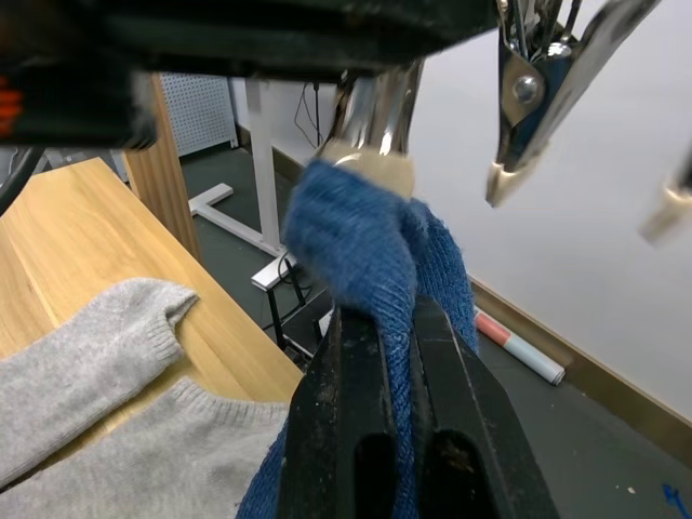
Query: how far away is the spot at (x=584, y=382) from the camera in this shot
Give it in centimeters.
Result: 96.0 centimeters
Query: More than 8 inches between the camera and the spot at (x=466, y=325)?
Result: no
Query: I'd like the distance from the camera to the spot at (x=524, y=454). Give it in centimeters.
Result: 5.8 centimeters
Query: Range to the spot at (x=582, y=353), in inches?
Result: 37.1 inches
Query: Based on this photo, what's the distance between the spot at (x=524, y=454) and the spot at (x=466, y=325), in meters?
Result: 0.044 meters
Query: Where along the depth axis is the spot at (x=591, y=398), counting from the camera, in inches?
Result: 38.0 inches
